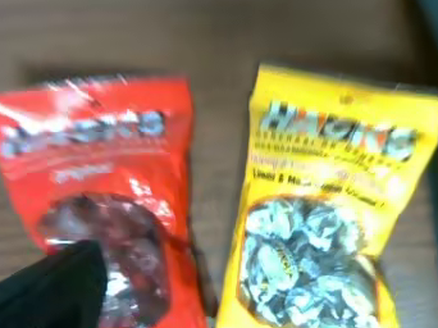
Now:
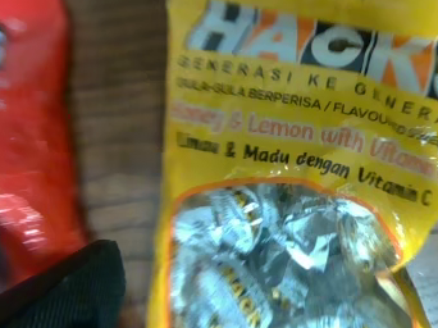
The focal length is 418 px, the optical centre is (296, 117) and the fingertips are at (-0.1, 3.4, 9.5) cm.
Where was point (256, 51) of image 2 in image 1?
[296, 129]
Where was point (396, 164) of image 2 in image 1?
[365, 187]
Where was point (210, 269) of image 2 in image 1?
[265, 247]
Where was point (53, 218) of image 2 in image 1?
[179, 218]
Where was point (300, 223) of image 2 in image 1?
[316, 221]
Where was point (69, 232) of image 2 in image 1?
[184, 228]
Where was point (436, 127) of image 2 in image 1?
[386, 169]
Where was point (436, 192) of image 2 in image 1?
[387, 203]
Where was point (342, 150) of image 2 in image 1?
[338, 180]
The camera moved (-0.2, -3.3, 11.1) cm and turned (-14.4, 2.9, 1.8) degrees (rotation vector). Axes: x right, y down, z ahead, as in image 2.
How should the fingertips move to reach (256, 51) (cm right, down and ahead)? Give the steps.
Same point in image 1: (296, 129)
Lens distortion: small
Without the rotation = (296, 129) rotated by (14.4, -2.9, -1.8) degrees = (273, 23)
Shift in y = 23 - 51 = -28 px
Pixels from centre = 23 - 117 = -94 px
Depth = (focal length * move down - pixels from centre * move ahead) / shift = (418 * (-3.3) - (-94) * 11.1) / (-28) = (-1379.4 - (-1043.4)) / (-28) = -336 / (-28) = 12.0 cm
Right of the camera = (x - centre x) * depth / focal length = (256 - 296) * 12.0 / 418 = -1.1 cm
Down from the camera = (y - centre y) * depth / focal length = (51 - 117) * 12.0 / 418 = -1.9 cm
From the fingertips = (right, down, depth) - fingertips = (-1.1, -1.9, 12.0) - (-0.1, 3.4, 9.5) = (-1.0, -5.3, 2.5) cm
Between the fingers? no
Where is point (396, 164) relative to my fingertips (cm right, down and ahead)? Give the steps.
Same point in image 1: (365, 187)
Lens distortion: small
Without the rotation = (365, 187) rotated by (14.4, -2.9, -1.8) degrees = (343, 79)
Shift in y = 79 - 164 = -85 px
Pixels from centre = 79 - 117 = -38 px
Depth = (focal length * move down - pixels from centre * move ahead) / shift = (418 * (-3.3) - (-38) * 11.1) / (-85) = (-1379.4 - (-421.8)) / (-85) = -957.6 / (-85) = 11.3 cm
Right of the camera = (x - centre x) * depth / focal length = (396 - 296) * 11.3 / 418 = 2.7 cm
Down from the camera = (y - centre y) * depth / focal length = (164 - 117) * 11.3 / 418 = 1.3 cm
From the fingertips = (right, down, depth) - fingertips = (2.7, 1.3, 11.3) - (-0.1, 3.4, 9.5) = (2.8, -2.1, 1.8) cm
Between the fingers? no
